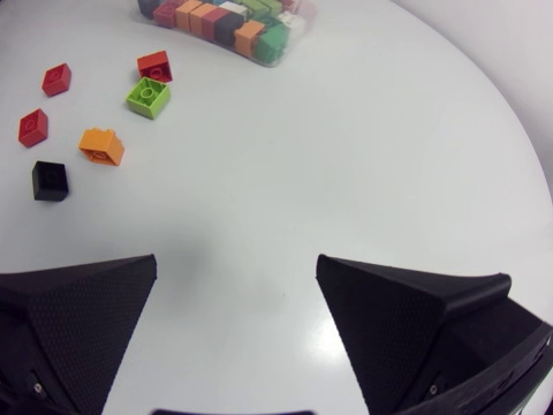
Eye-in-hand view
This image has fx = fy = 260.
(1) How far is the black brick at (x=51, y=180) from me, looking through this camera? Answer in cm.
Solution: Close to 16.9 cm.
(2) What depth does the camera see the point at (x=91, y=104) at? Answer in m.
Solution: The camera is 0.217 m from the point at (x=91, y=104).
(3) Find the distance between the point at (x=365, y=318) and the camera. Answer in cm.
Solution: Roughly 7.2 cm from the viewpoint.
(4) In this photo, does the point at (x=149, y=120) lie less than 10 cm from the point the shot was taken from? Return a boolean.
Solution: false
